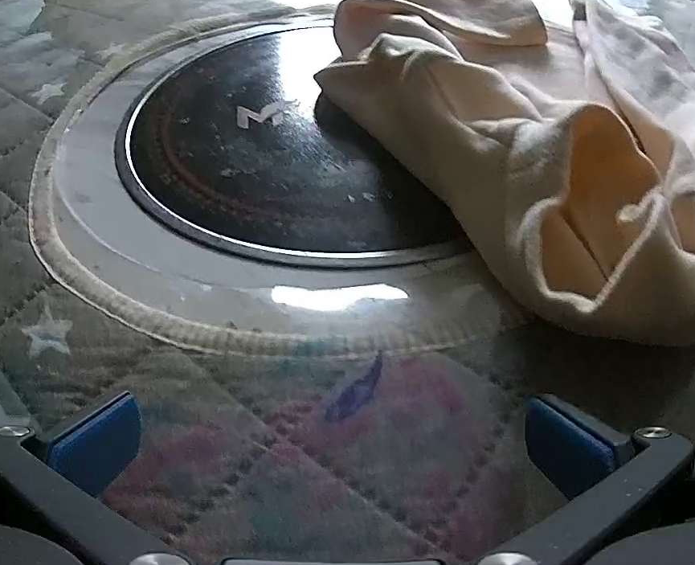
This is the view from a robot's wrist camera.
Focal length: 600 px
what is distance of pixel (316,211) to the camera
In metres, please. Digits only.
0.249

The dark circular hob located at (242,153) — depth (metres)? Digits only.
0.281

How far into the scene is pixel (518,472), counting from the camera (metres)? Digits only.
0.163

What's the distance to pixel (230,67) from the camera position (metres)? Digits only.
0.352

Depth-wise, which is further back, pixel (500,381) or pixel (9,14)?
pixel (9,14)

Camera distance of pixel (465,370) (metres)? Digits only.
0.190

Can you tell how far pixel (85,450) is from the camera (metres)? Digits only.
0.101

